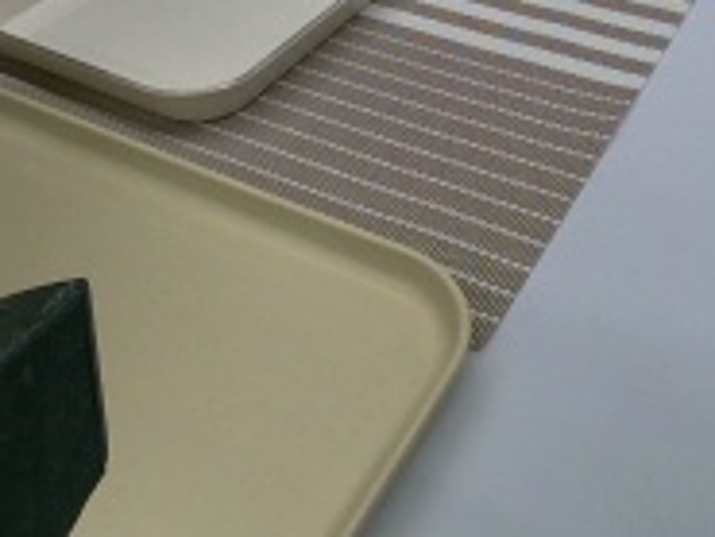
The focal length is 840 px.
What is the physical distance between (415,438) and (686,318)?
100mm

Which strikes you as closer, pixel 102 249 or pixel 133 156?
pixel 102 249

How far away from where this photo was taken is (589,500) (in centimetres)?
21.7

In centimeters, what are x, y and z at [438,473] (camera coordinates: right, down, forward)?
(2.2, 5.5, 22.5)

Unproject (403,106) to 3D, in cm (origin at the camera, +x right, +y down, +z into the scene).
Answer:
(1.9, -6.5, 33.7)

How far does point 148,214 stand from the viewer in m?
0.295

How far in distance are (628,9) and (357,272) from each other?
207 mm

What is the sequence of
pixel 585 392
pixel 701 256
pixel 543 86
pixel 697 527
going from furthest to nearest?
pixel 543 86
pixel 701 256
pixel 585 392
pixel 697 527

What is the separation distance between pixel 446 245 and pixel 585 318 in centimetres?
5.3

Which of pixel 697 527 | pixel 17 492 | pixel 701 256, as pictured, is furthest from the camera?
pixel 701 256

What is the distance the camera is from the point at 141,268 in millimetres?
278

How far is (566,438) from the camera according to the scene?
230 millimetres

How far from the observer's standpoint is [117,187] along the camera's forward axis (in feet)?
1.002

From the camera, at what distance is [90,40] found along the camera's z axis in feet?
1.242

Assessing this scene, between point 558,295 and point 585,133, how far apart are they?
0.283ft

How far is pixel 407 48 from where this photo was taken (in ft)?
1.201

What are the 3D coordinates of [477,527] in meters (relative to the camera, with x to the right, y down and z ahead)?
(0.031, 0.066, 0.214)

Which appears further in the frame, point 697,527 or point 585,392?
point 585,392

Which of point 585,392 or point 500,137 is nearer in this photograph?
point 585,392

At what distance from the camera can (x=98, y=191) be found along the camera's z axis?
305mm

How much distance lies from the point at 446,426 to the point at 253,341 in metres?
0.064

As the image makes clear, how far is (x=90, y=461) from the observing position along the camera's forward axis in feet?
0.303

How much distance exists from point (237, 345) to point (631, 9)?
0.826 ft
